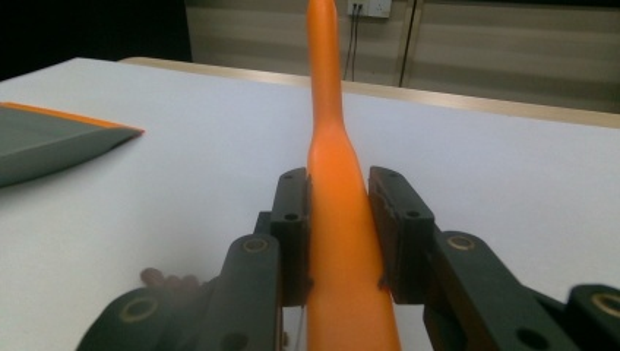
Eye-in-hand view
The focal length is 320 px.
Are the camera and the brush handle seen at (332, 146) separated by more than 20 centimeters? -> no
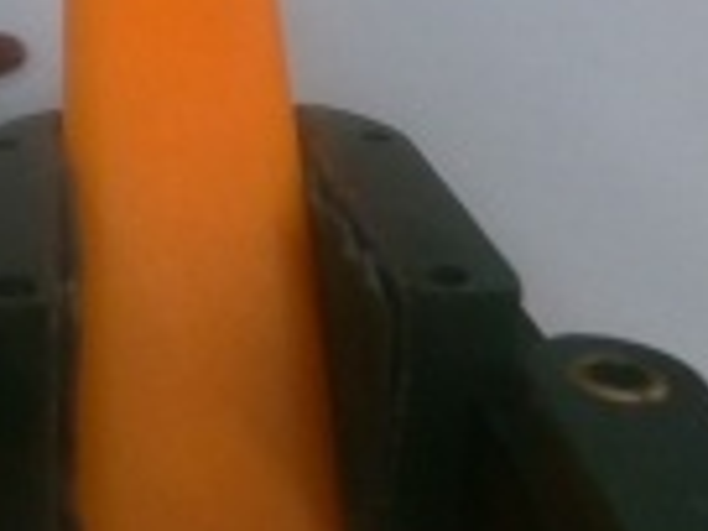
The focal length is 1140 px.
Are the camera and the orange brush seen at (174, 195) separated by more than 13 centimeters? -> no
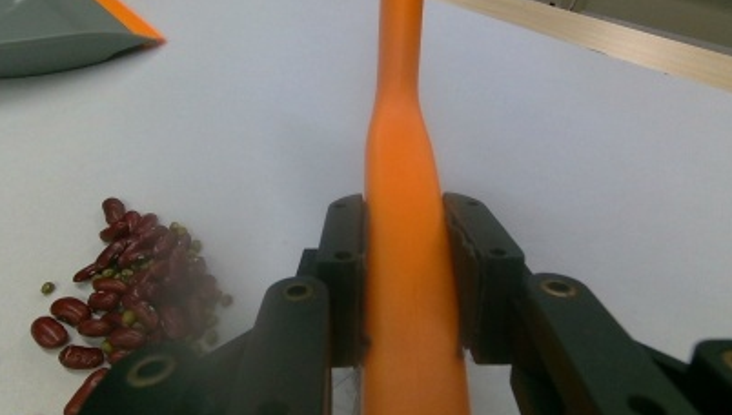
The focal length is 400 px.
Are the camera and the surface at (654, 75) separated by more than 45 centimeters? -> no
